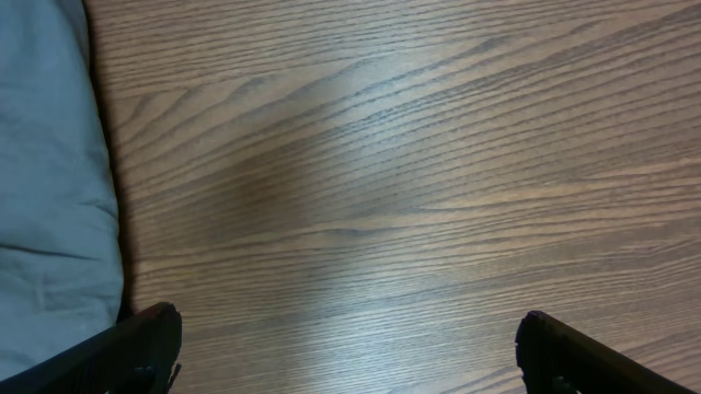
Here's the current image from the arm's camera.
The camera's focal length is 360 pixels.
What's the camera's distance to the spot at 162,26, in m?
0.254
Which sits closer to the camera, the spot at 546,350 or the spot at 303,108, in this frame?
spot at 546,350
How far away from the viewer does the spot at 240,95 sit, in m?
0.266
